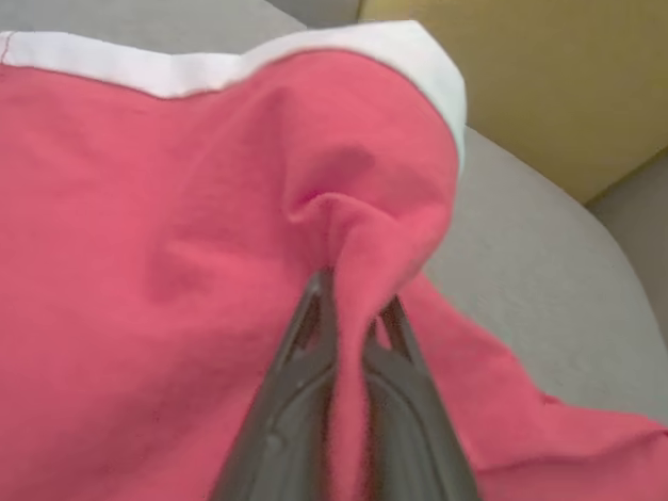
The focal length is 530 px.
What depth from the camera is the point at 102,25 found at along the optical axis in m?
0.249

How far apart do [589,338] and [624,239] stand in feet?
0.793

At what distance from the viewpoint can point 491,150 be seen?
0.434m

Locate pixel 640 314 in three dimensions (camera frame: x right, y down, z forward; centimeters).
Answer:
(25.2, 5.3, 42.7)

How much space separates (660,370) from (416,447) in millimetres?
407

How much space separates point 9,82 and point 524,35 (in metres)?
0.402

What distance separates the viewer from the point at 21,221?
0.440 feet

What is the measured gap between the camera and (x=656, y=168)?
529 millimetres

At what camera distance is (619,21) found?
1.362 ft

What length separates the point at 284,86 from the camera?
114 millimetres

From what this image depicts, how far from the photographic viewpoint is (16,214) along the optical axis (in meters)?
0.135

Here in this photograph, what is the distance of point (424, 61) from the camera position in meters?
0.119

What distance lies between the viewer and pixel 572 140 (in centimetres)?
50.9

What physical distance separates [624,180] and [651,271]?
0.113 m

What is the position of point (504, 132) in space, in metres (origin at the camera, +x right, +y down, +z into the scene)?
(0.168, -0.116, 0.513)

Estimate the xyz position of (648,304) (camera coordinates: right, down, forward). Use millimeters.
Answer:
(273, 47, 450)
